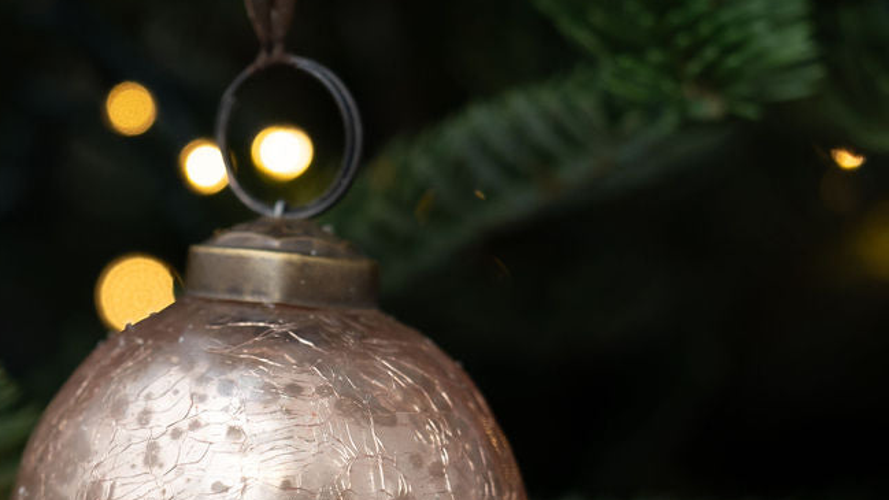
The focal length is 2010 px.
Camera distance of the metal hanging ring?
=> about 31.0 cm
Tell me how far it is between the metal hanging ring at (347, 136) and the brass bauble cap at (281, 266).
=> about 4.2 cm
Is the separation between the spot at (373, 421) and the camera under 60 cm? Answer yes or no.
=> yes
